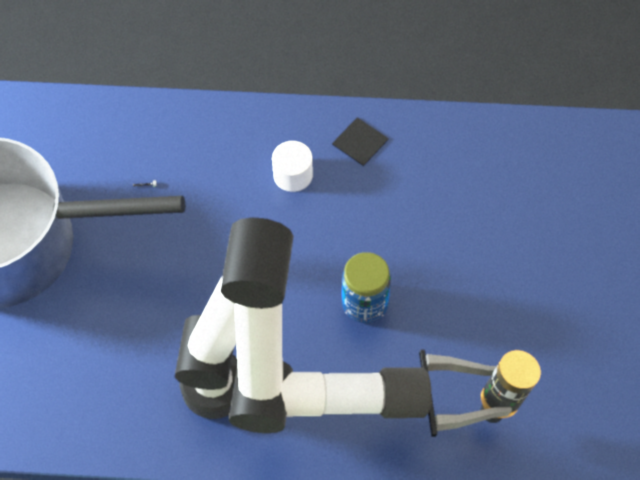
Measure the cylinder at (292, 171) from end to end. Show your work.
Actual size ≈ 6.8 cm
Edges: (292, 141), (292, 190)
Size in the image = 190 − 141 = 49 px
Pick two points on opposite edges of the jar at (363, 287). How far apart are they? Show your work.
Actual size ≈ 6.0 cm
Edges: (342, 287), (389, 287)
Size in the image = 389 − 342 = 47 px
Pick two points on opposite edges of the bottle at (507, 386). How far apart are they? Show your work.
Actual size ≈ 4.6 cm
Edges: (491, 376), (524, 398)
Size in the image = √((524 − 491)² + (398 − 376)²) = 40 px
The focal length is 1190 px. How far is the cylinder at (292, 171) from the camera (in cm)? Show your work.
Depth = focal length × actual size / size in the image = 1190 × 6.8 / 49 = 165.1 cm
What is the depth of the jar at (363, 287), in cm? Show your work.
Depth = focal length × actual size / size in the image = 1190 × 6.0 / 47 = 151.9 cm
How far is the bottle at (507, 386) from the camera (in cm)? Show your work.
Depth = focal length × actual size / size in the image = 1190 × 4.6 / 40 = 136.8 cm
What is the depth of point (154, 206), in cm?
150.6
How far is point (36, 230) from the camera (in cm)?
164.4
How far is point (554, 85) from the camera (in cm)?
259.3
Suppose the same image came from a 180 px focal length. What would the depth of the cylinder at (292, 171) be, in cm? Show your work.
Depth = focal length × actual size / size in the image = 180 × 6.8 / 49 = 25.0 cm
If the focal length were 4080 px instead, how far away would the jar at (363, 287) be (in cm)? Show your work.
Depth = focal length × actual size / size in the image = 4080 × 6.0 / 47 = 520.9 cm
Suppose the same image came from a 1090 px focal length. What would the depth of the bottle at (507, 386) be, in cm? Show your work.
Depth = focal length × actual size / size in the image = 1090 × 4.6 / 40 = 125.3 cm
